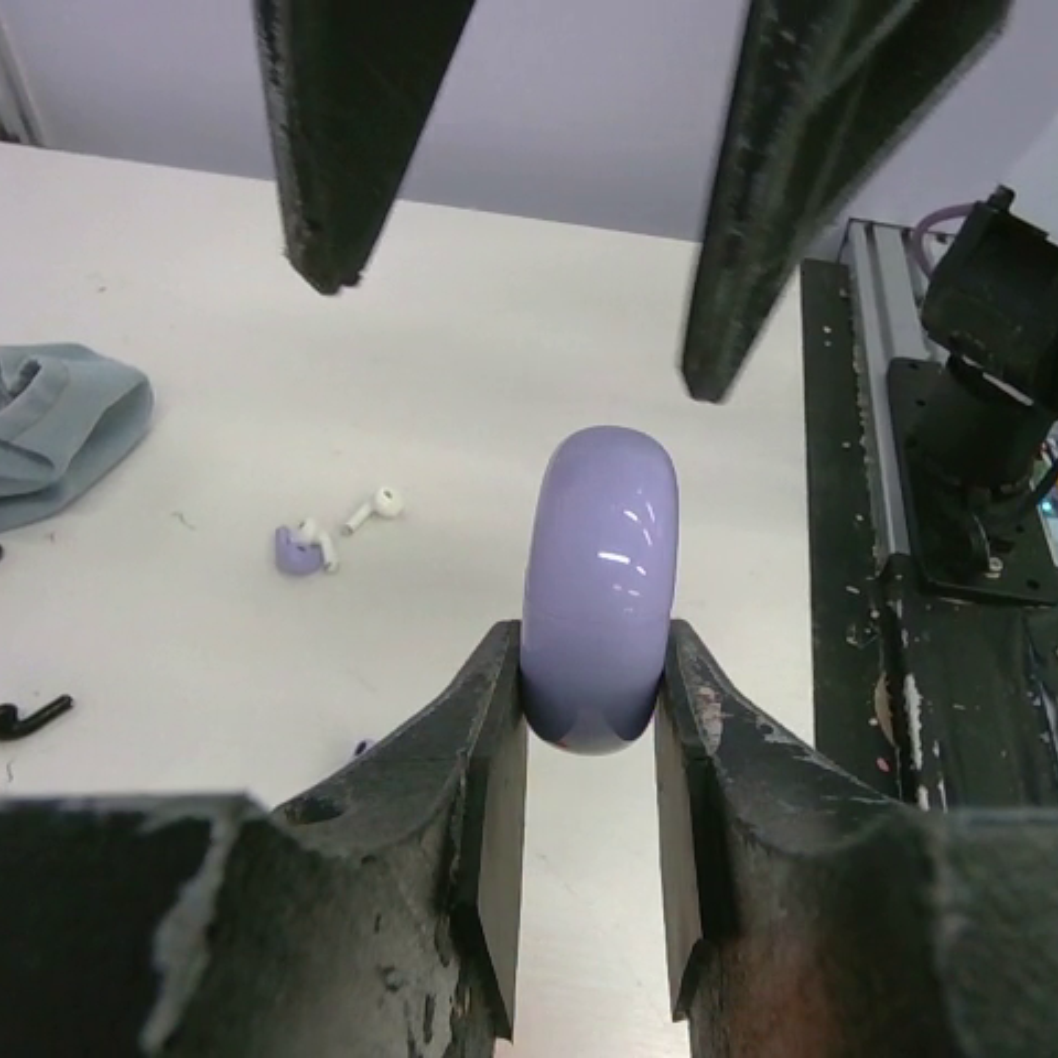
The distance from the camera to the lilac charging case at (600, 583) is 4 inches.
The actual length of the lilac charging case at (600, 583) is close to 2 inches.
